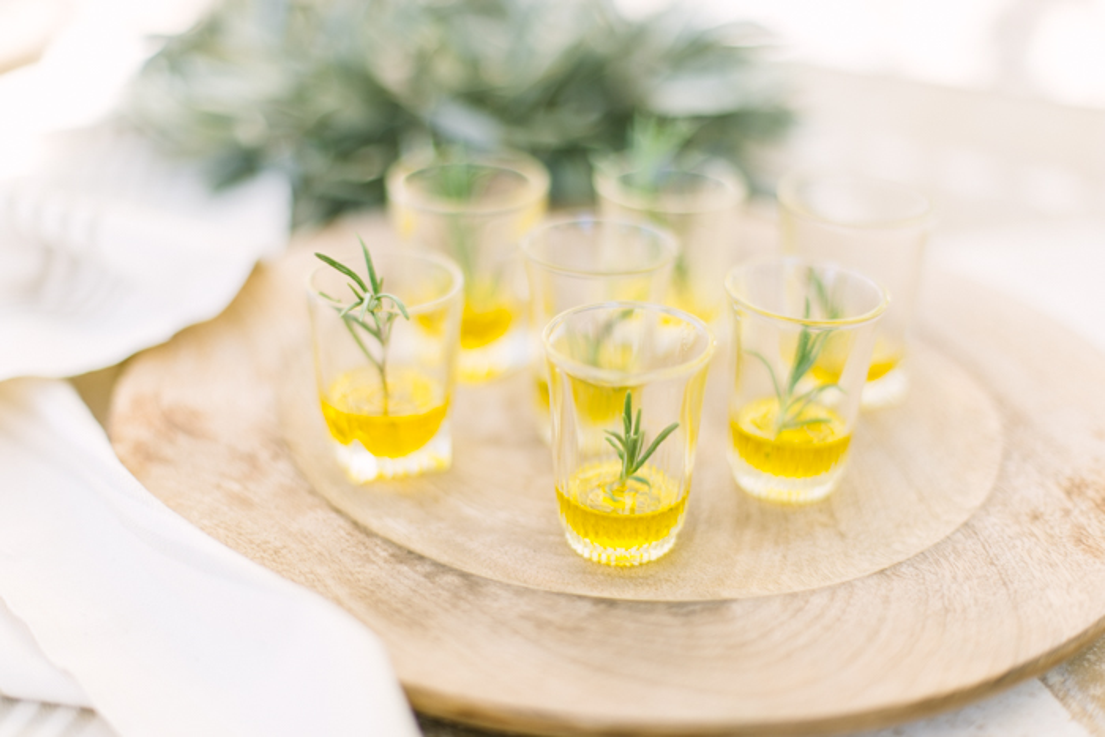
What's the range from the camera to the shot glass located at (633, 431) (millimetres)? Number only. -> 415
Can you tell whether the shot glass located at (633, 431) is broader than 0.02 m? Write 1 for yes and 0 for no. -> 1
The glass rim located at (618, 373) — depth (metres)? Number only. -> 0.397
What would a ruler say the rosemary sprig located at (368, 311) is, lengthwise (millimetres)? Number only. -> 52
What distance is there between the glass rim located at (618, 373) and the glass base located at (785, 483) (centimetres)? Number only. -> 8.3
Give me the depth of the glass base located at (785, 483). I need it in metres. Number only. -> 0.452
